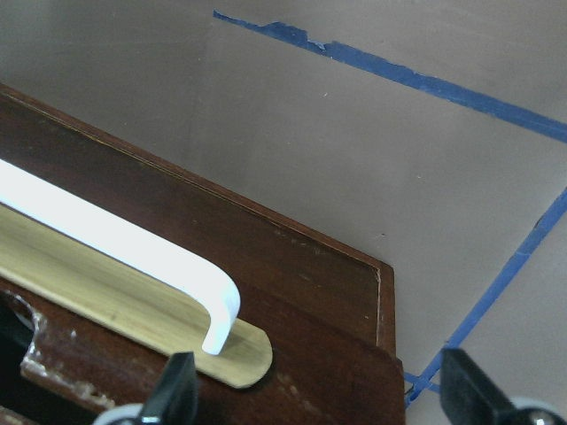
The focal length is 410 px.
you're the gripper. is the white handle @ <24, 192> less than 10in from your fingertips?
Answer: Yes
